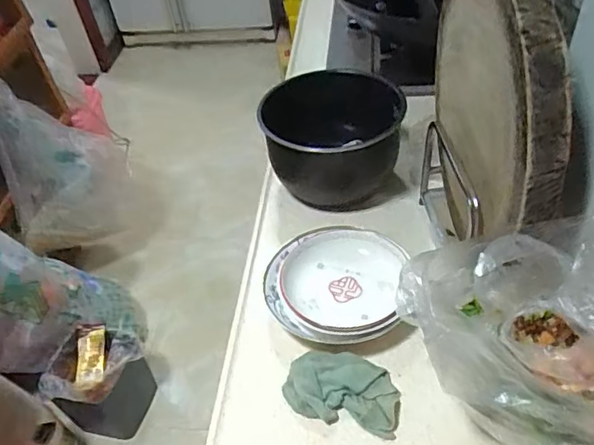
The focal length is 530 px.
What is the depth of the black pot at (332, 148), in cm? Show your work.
Endpoints: (256, 113), (406, 113)
Physical size: about 25.6 cm
Size in the image = 406 - 256 = 150 px
Depth = focal length * physical size / size in the image = 530 * 25.6 / 150 = 90.5 cm
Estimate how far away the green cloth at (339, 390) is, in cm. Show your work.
Endpoints: (287, 376), (400, 406)
Physical size: about 14.5 cm
Size in the image = sqrt((400 - 287)^2 + (406 - 376)^2) = 117 px
Depth = focal length * physical size / size in the image = 530 * 14.5 / 117 = 65.7 cm
